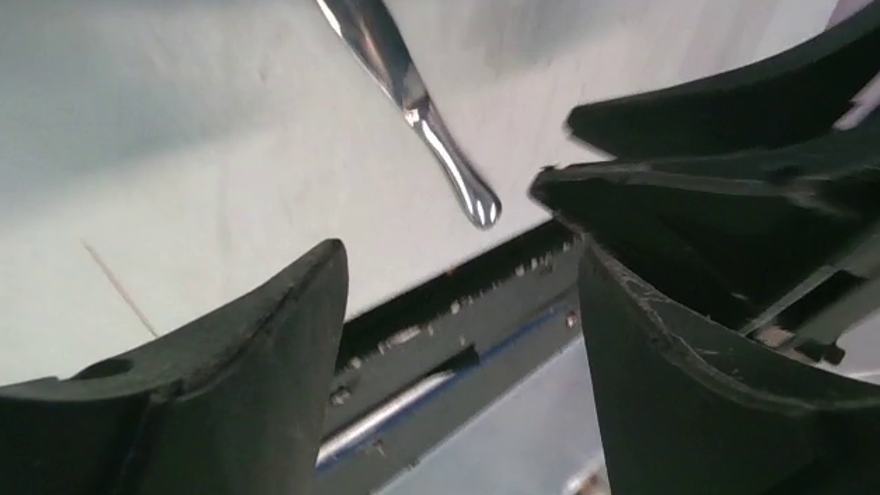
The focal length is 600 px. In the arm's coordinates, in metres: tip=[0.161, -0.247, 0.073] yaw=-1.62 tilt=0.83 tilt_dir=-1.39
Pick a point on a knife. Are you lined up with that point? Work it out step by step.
Knife: pixel (376, 37)
Where the gripper would land if it went straight down: (305, 154)
Error right in the image: about 0.030 m
Error up in the image: about 0.028 m
Image right, in the arm's axes = (cos(yaw), sin(yaw)) = (cos(-1.62), sin(-1.62)) = (-0.049, -0.999)
Image up, in the arm's axes = (-sin(yaw), cos(yaw)) = (0.999, -0.049)
Move = error right * image right + error up * image up = 0.030 * (-0.049, -0.999) + 0.028 * (0.999, -0.049) = (0.027, -0.031) m
Goal = tip + move = (0.161, -0.247) + (0.027, -0.031) = (0.188, -0.278) m
Distance to move = sqrt(0.027^2 + (-0.031)^2) = 0.041 m
Lined up (within 0.02 m)? 0.041 >= 0.02, so no
